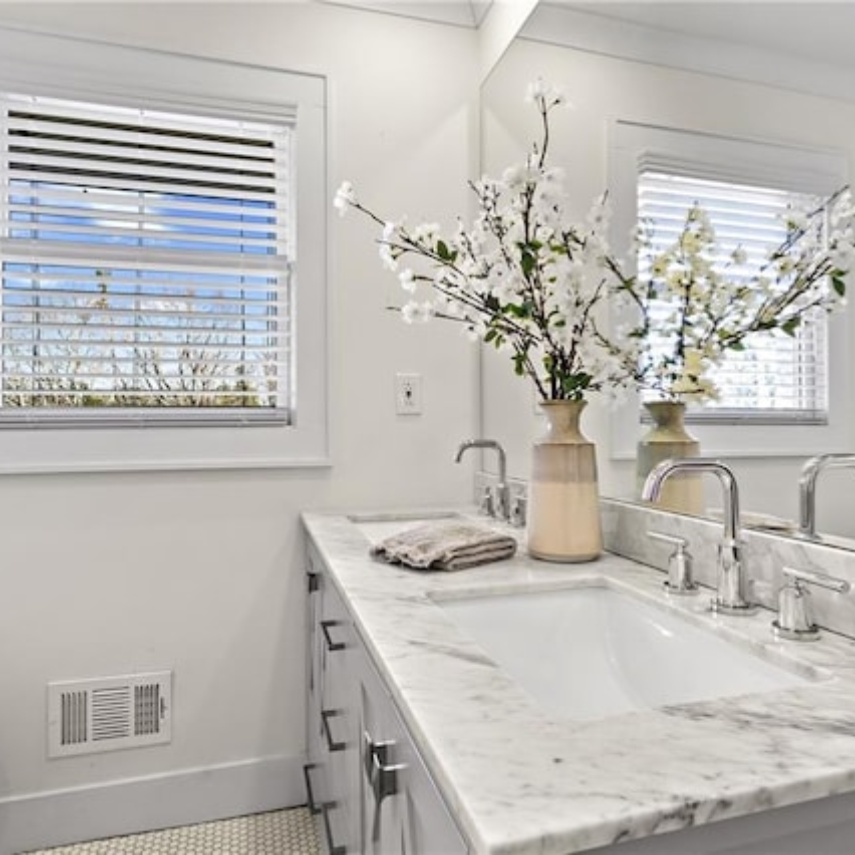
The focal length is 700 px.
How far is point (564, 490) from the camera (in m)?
1.399
